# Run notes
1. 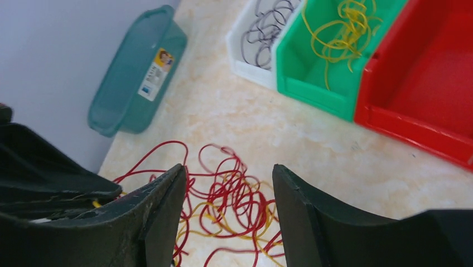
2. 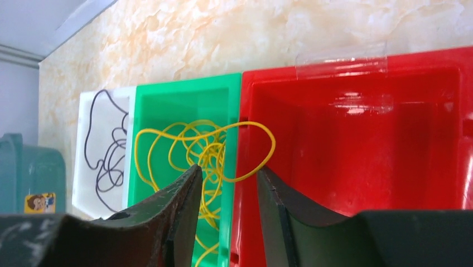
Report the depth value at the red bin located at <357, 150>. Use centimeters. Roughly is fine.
19
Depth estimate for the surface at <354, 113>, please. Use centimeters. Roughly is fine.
19
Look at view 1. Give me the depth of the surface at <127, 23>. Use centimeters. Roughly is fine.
73
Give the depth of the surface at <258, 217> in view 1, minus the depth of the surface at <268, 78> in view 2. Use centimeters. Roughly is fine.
19
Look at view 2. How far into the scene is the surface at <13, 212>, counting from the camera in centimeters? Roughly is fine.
41
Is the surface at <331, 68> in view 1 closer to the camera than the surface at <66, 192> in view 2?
yes
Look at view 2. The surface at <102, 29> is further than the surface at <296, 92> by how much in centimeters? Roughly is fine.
27
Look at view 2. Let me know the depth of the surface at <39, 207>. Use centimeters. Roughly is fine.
44
